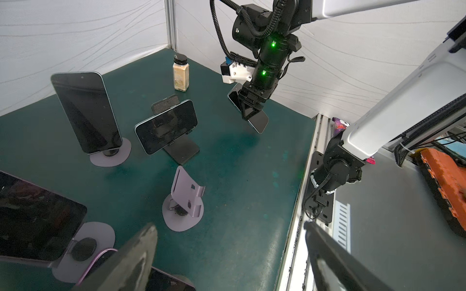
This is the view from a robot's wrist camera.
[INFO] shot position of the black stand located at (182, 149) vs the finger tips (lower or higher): higher
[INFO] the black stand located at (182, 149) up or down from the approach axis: down
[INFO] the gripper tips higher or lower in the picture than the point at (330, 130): lower
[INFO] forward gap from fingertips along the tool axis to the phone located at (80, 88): 9.2 inches
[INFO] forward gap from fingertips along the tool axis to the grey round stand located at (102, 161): 10.2 inches
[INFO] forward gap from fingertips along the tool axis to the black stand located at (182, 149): 12.4 inches
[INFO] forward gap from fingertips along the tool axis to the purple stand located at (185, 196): 6.1 inches
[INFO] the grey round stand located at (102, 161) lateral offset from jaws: left by 11.5 inches
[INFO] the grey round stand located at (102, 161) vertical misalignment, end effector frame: down by 4.9 inches
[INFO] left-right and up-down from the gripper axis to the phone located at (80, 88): left by 10.2 inches; up by 1.4 inches
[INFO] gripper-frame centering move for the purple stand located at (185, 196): left by 3.0 inches; down by 4.9 inches
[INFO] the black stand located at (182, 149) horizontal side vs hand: left
